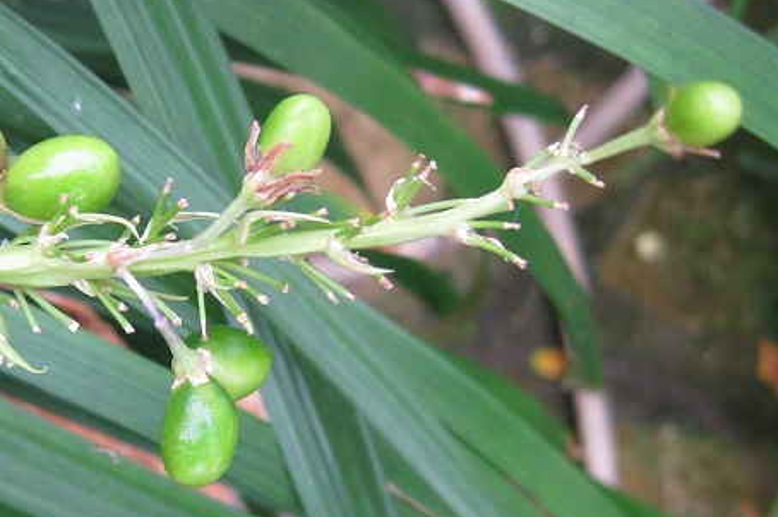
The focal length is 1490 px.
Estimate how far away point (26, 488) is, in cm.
20.9
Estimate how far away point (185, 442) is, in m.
0.15
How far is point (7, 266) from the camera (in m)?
0.15
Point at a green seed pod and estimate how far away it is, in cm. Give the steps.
Pixel: (62, 177)
Opposite edges: (0, 192), (119, 163)
Size in the image = √((119 - 0)² + (192 - 163)²) = 122 px
Real size ≈ 1.2 cm
Depth = focal length · real size / size in the image = 1490 · 1.2 / 122 = 14.7 cm
